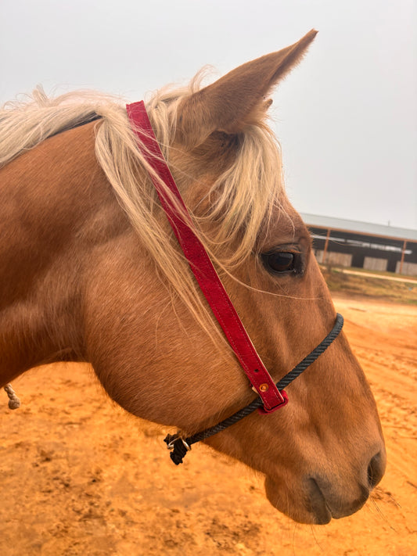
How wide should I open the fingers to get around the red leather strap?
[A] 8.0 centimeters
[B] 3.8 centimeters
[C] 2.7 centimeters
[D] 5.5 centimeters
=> [C]
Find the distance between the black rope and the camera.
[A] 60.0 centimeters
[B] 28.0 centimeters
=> [A]
